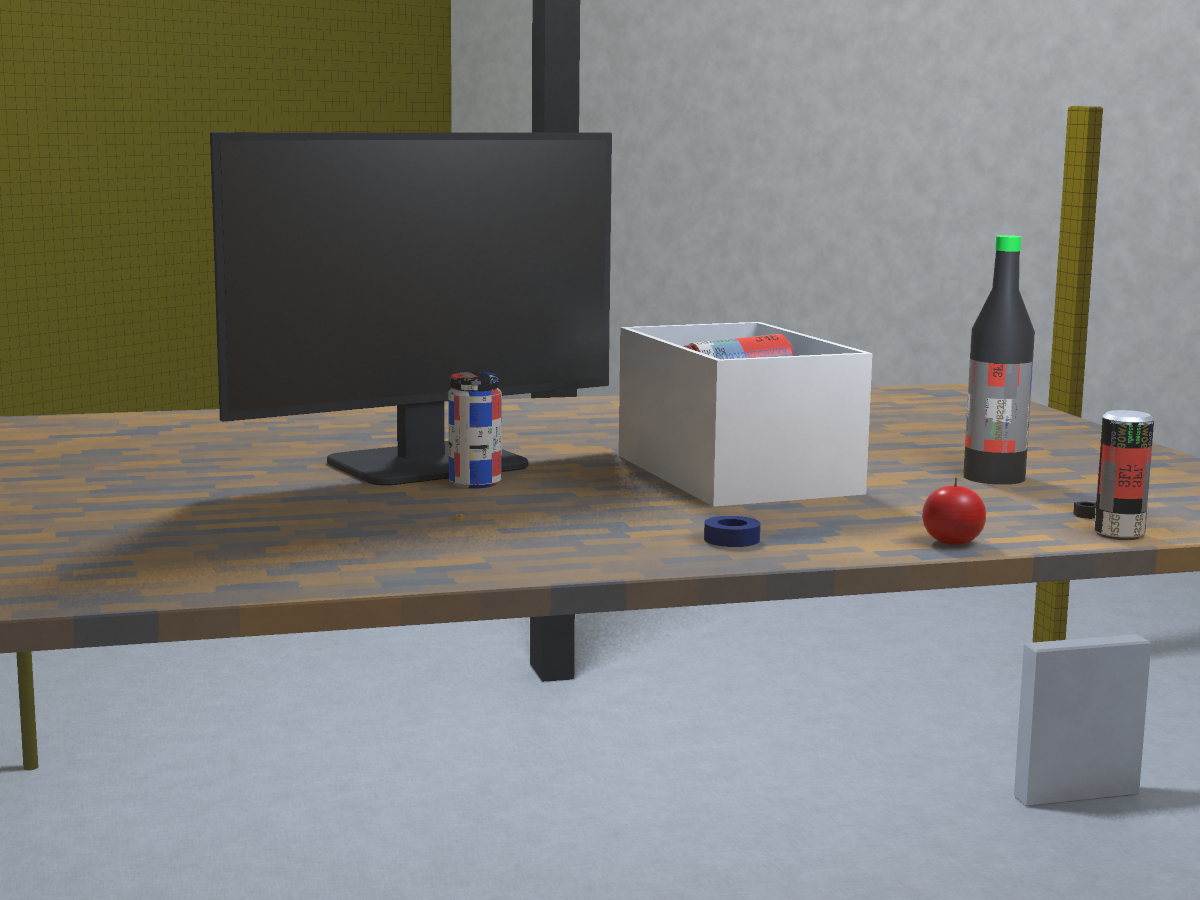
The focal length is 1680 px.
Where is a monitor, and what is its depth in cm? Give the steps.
Location: (407, 276)
Edges: (411, 132), (411, 482)
Span in the image = 482 - 132 = 350 px
True span ≈ 42.6 cm
Distance from the camera = focal length × true span / span in the image = 1680 × 42.6 / 350 = 204.5 cm
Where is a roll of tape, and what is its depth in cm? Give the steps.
Location: (732, 531)
Edges: (704, 531), (759, 531)
Span in the image = 759 - 704 = 55 px
True span ≈ 5.8 cm
Distance from the camera = focal length × true span / span in the image = 1680 × 5.8 / 55 = 177.2 cm
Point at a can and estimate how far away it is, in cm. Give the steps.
Location: (1124, 474)
Edges: (1118, 539), (1128, 410)
Span in the image = √((1128 - 1118)² + (539 - 410)²) = 129 px
True span ≈ 14.0 cm
Distance from the camera = focal length × true span / span in the image = 1680 × 14.0 / 129 = 182.3 cm
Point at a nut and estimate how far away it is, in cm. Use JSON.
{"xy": [1085, 509], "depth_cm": 190.2}
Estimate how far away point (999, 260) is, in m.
2.043
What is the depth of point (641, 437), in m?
2.134
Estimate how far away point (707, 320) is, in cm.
614.4
